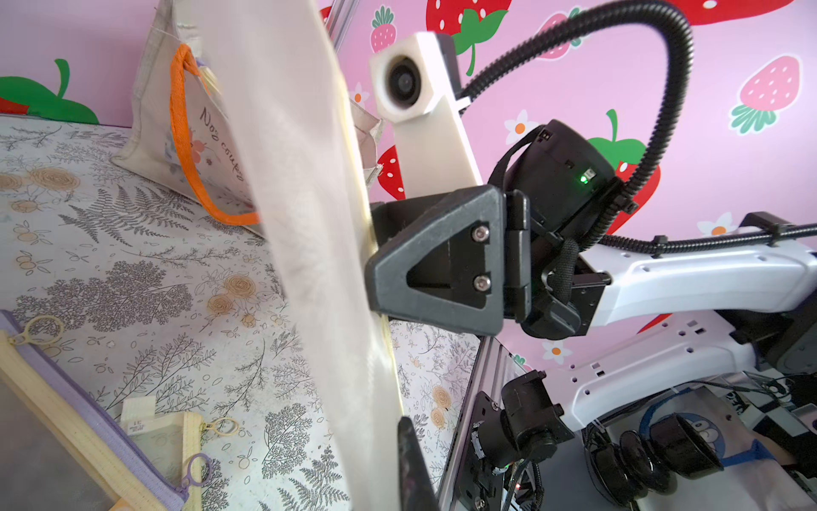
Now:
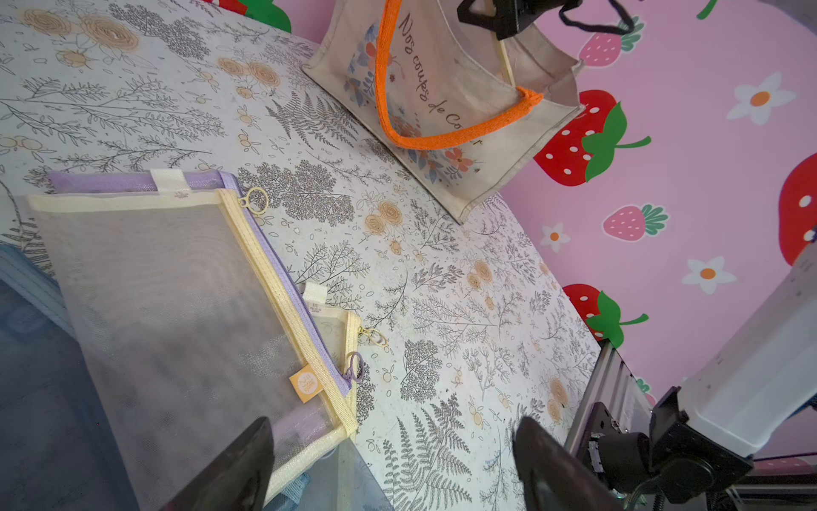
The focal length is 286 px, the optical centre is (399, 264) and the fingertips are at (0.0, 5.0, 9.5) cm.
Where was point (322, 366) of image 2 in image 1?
[141, 492]
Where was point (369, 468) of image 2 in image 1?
out of view
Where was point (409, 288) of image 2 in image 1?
[267, 358]
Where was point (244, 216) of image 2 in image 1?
[19, 357]
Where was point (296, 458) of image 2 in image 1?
out of view
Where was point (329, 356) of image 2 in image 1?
[158, 474]
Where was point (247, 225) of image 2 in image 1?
[26, 365]
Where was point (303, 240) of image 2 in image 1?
[121, 352]
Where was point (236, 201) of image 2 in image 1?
[6, 342]
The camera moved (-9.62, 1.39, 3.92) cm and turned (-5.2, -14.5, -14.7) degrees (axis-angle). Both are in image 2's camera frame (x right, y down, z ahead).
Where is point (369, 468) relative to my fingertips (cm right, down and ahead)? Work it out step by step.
In image 1: out of view, so can't triangulate
Depth ~ 22.7 cm
Right of the camera ~ -2.3 cm
Down from the camera ~ 15.1 cm
From the fingertips = (right, down, depth) - fingertips = (-2.3, 15.1, 22.7) - (0.0, 5.0, 9.5) = (-2.3, 10.1, 13.2) cm
Between the fingers? no
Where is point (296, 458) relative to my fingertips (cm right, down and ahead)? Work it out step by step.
In image 1: out of view, so can't triangulate
Depth ~ 18.9 cm
Right of the camera ~ -6.8 cm
Down from the camera ~ 12.0 cm
From the fingertips = (right, down, depth) - fingertips = (-6.8, 12.0, 18.9) - (0.0, 5.0, 9.5) = (-6.8, 7.0, 9.4) cm
Between the fingers? no
